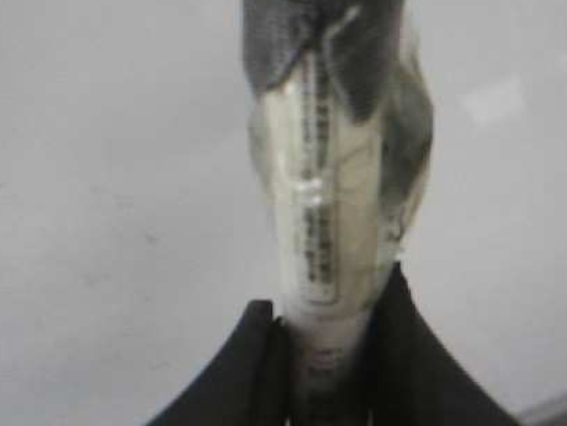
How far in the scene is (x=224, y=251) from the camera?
25.1cm

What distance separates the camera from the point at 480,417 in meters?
0.077

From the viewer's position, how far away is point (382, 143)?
92 millimetres

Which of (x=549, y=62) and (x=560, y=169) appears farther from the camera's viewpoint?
(x=560, y=169)

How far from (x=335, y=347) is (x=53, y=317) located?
178 mm

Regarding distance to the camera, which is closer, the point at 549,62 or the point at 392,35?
the point at 392,35

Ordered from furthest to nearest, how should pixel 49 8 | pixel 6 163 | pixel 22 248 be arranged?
pixel 22 248 > pixel 6 163 > pixel 49 8

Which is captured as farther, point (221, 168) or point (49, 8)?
point (221, 168)

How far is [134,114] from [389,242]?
12.5 cm

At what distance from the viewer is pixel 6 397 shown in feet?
0.913

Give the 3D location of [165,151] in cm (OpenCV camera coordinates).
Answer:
(-3.7, -2.0, 21.9)

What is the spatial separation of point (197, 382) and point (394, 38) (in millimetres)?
49

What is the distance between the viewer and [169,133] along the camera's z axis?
0.215 metres

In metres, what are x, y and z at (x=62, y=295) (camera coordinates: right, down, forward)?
(-0.078, 0.029, 0.251)

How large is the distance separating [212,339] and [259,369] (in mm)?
197

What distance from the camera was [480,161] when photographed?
248 mm

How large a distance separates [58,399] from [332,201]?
0.760 feet

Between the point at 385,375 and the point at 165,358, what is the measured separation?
20.0 centimetres

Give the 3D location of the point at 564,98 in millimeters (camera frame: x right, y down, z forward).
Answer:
(100, -41, 236)

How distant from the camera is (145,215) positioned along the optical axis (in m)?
0.234

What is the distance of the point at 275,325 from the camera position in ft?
0.336

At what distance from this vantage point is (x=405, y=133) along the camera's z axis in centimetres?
9.7

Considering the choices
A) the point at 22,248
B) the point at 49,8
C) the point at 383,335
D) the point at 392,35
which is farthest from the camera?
the point at 22,248
